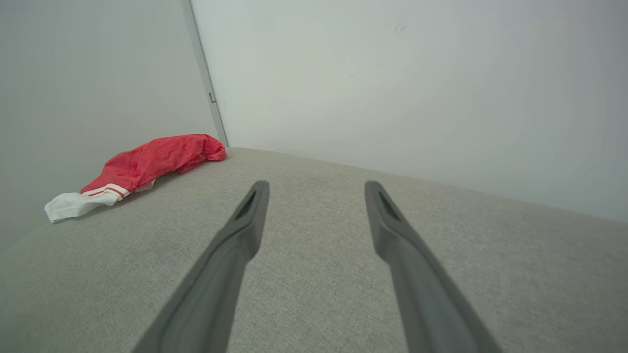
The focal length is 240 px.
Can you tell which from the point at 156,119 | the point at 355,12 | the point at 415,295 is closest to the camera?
the point at 415,295

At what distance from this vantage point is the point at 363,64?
0.559 m

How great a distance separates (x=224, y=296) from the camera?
0.065 m

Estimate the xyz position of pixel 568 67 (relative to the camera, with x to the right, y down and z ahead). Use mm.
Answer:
(424, -176, 373)

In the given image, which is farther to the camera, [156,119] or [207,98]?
[207,98]

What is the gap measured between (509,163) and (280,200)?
1.511 feet

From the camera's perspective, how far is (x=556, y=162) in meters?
0.428

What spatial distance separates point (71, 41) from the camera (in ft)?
1.829

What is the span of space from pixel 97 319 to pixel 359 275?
0.267 m

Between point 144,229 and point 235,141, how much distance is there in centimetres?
65.1

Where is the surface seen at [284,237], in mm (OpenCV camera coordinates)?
(-35, 79, 299)

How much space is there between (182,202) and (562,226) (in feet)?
1.789

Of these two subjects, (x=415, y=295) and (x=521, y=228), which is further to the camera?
(x=521, y=228)

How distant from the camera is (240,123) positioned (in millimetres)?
890

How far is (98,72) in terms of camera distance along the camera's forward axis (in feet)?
2.011

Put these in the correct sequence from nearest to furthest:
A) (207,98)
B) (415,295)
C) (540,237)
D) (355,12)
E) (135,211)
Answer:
(415,295) < (540,237) < (135,211) < (355,12) < (207,98)

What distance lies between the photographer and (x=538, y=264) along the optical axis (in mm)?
233

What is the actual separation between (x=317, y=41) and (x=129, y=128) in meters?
0.597

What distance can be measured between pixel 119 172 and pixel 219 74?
52.7cm

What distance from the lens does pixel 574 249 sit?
24.8cm

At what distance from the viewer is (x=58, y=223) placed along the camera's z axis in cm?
38.4

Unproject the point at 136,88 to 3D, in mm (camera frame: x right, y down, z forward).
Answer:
(-519, -253, 690)
